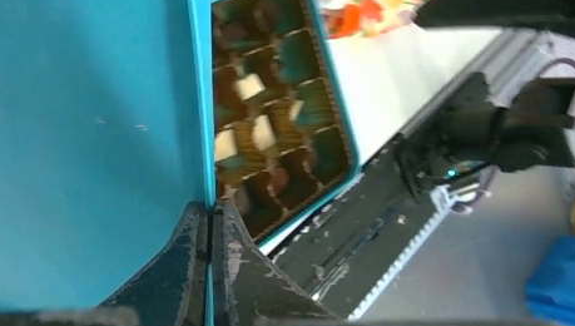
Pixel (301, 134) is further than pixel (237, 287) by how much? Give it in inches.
14.7 inches
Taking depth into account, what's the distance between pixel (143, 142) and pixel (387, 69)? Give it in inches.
19.1 inches
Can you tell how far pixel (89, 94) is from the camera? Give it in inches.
5.4 inches
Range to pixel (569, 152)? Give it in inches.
21.5 inches
